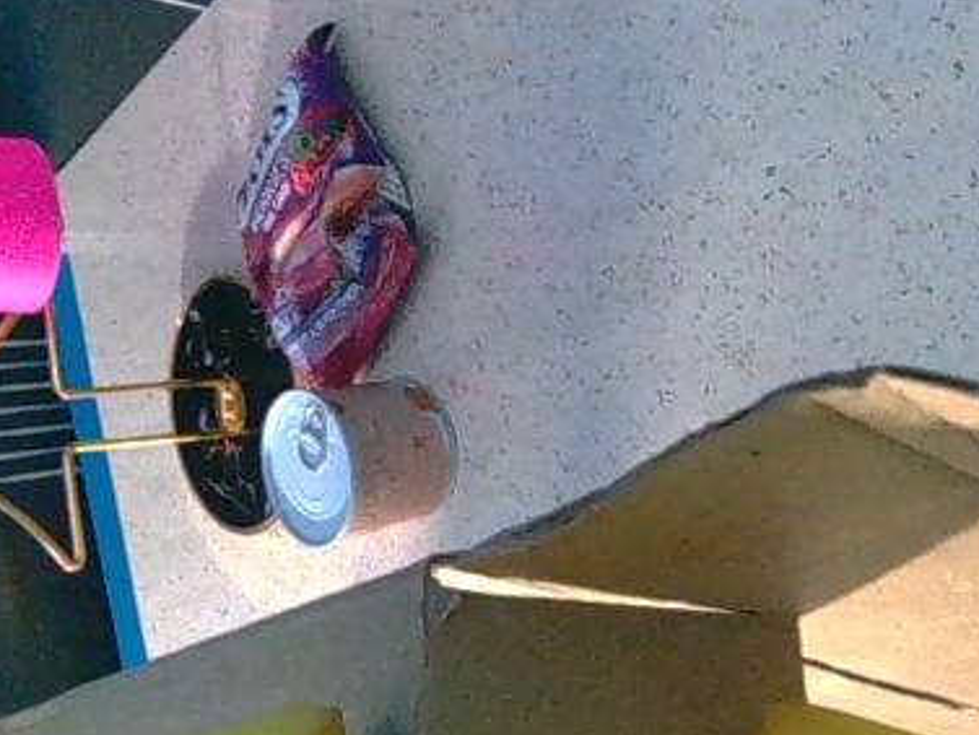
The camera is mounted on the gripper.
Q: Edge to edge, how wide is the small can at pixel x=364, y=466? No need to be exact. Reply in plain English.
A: 0.07 meters
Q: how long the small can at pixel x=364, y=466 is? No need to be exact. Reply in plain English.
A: I'd guess 0.10 meters.
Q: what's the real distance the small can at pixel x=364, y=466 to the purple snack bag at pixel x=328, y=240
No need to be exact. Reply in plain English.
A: Somewhere around 0.11 meters.
